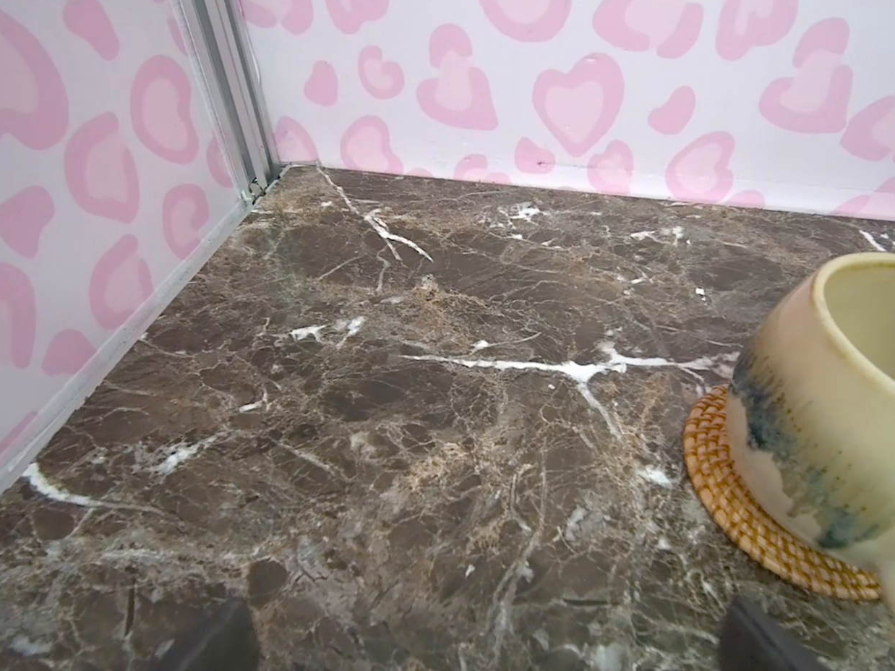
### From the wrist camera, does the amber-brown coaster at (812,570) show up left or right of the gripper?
right

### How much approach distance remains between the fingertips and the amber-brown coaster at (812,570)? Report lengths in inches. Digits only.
2.9

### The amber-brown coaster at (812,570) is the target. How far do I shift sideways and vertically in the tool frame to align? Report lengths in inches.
right: 5.3, down: 2.9

